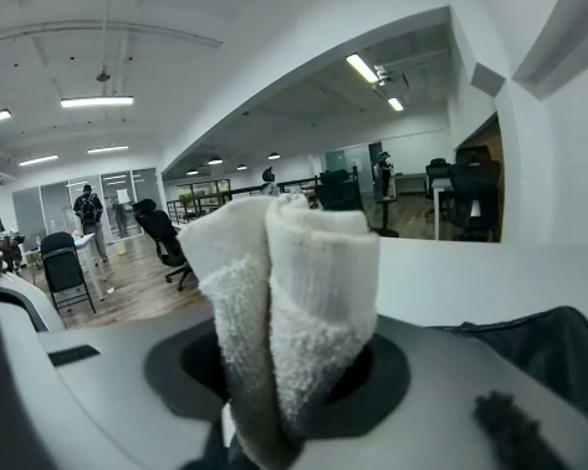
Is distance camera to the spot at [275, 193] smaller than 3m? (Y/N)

Y

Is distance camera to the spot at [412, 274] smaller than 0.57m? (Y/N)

Y

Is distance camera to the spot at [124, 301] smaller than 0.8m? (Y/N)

N

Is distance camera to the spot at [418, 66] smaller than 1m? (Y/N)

N

